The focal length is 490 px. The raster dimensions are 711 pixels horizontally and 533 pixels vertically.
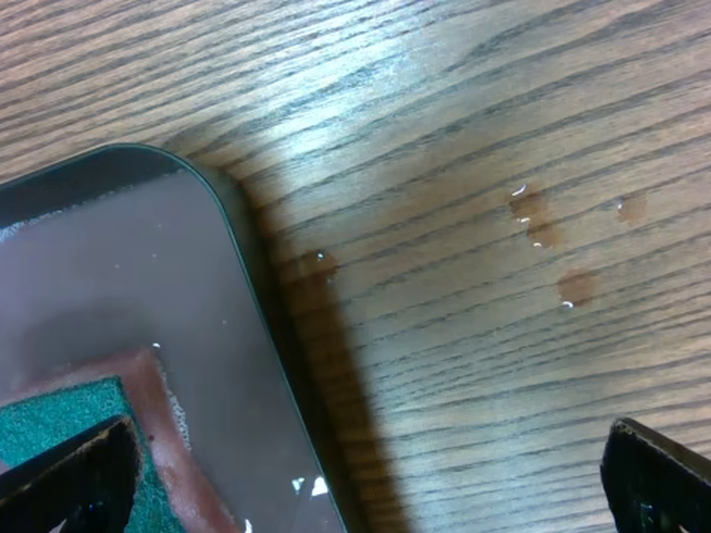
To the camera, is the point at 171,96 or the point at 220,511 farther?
the point at 220,511

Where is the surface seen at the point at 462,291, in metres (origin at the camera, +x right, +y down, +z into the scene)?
(0.037, 0.009, 0.168)

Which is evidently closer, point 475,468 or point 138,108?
point 138,108

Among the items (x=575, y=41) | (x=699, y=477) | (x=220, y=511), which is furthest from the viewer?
(x=220, y=511)

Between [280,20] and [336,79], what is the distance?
25 millimetres

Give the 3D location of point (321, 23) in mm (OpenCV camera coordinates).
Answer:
(-10, -76, 151)

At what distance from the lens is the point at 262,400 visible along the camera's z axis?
18.3 cm

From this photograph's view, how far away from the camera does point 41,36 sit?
0.159 metres

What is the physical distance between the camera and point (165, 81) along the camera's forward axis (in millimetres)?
159

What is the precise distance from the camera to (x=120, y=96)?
0.530 feet

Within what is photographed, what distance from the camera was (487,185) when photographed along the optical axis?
15.9cm

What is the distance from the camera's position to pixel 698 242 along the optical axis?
0.157 meters

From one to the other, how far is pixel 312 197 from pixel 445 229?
46mm

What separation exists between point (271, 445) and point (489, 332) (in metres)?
0.094

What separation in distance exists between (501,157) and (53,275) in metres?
0.162

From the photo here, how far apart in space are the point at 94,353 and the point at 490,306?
147mm

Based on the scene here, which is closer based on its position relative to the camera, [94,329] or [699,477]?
[699,477]

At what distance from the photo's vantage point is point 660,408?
173 mm

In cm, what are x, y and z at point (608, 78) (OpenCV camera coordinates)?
(7.9, -5.9, 14.7)

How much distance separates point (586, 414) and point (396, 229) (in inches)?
3.88

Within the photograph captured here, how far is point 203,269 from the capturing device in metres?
0.172

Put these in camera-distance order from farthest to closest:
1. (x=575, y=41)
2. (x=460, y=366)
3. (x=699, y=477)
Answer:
1. (x=460, y=366)
2. (x=575, y=41)
3. (x=699, y=477)

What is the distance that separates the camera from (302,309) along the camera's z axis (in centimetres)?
17.5
